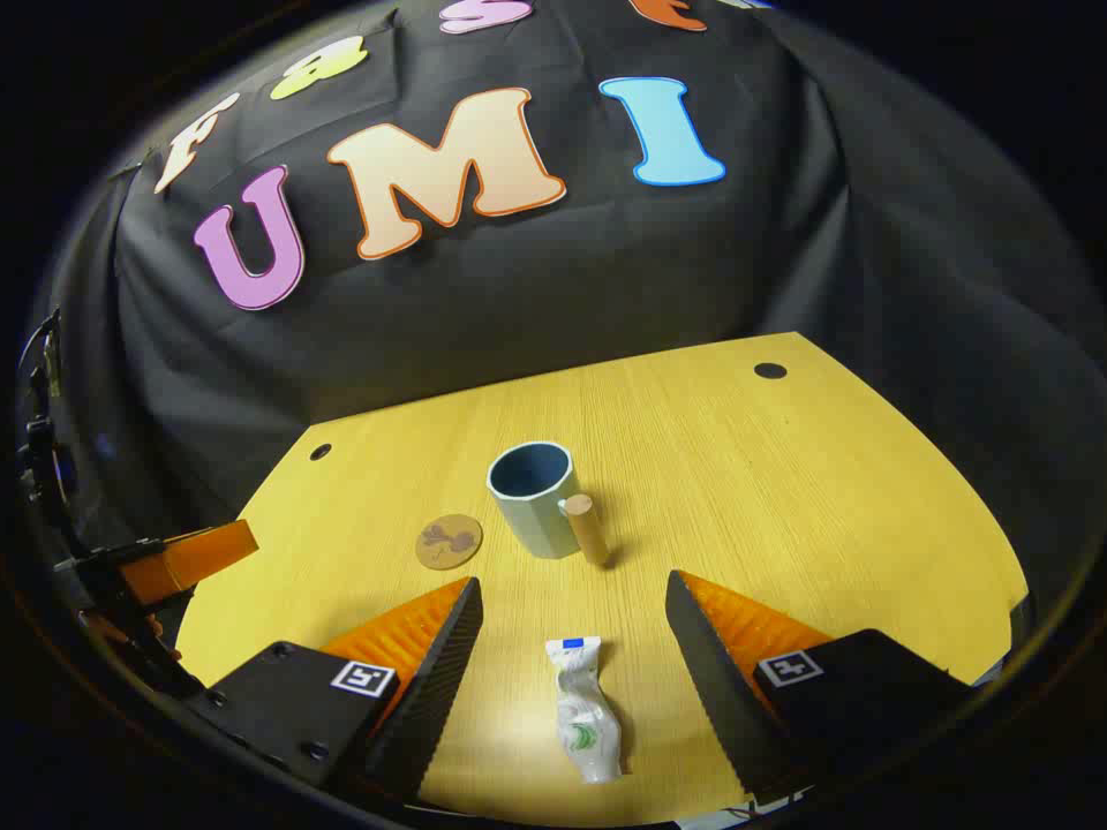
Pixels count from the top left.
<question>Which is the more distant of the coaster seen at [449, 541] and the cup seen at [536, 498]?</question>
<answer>The coaster.</answer>
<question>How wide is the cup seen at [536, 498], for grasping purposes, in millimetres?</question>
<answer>About 68 millimetres.</answer>
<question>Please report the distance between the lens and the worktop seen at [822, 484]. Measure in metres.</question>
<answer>It's about 0.337 metres away.</answer>
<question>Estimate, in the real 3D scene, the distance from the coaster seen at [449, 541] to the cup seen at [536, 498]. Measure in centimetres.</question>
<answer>About 17.1 centimetres, straight-line.</answer>
